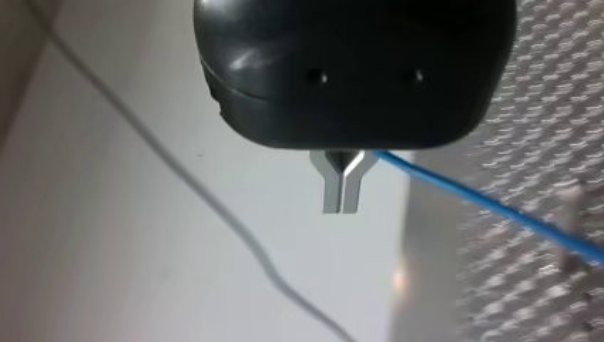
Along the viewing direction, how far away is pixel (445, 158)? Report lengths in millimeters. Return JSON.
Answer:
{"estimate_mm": 365}
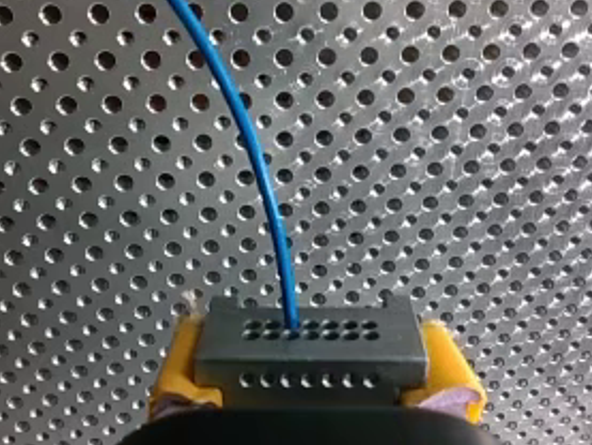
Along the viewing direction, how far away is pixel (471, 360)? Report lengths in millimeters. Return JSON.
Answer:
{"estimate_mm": 414}
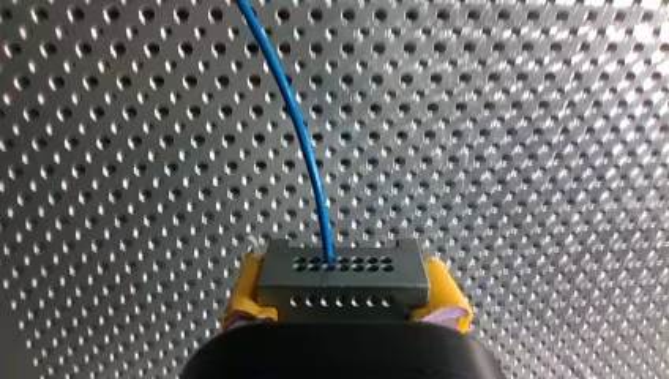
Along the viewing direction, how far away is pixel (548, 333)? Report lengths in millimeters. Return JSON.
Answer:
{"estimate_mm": 443}
